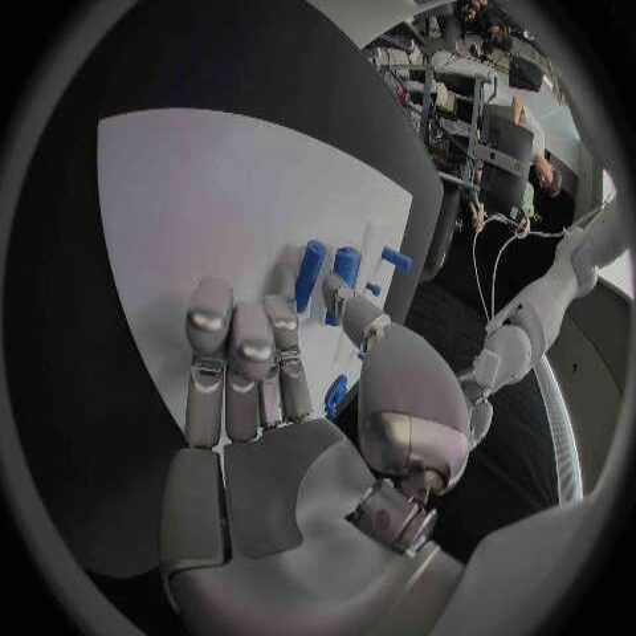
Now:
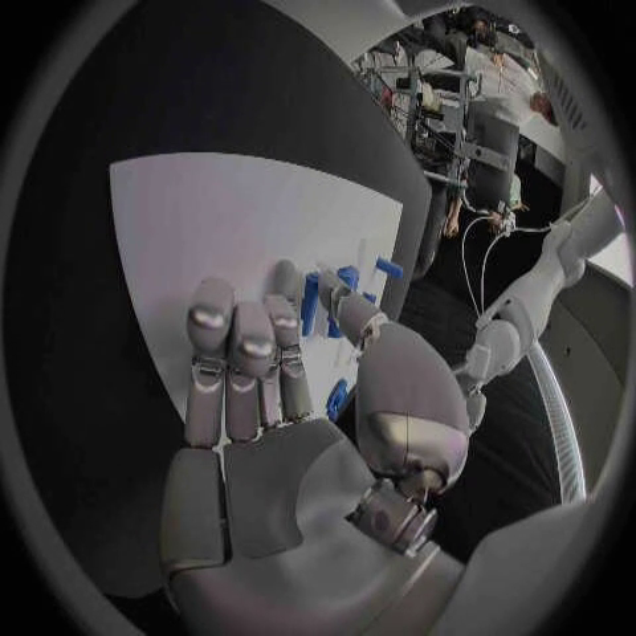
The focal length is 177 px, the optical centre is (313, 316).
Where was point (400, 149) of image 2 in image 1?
[412, 137]
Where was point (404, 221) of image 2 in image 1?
[414, 213]
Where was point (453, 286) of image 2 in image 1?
[462, 292]
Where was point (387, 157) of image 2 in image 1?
[397, 142]
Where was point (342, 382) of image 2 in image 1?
[342, 378]
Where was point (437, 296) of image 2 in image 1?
[446, 300]
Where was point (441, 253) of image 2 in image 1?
[452, 256]
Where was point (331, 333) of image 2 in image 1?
[329, 320]
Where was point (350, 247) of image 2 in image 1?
[355, 231]
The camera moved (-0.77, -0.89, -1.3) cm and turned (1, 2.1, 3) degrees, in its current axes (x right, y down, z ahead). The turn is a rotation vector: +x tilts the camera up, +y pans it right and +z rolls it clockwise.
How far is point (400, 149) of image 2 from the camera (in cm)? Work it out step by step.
Match in image 1: (412, 137)
Lens distortion: too large to triangulate
Depth by eye ≈ 21.7 cm
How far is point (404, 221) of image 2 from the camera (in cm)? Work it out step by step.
Match in image 1: (414, 213)
Lens distortion: too large to triangulate
Depth by eye ≈ 34.3 cm
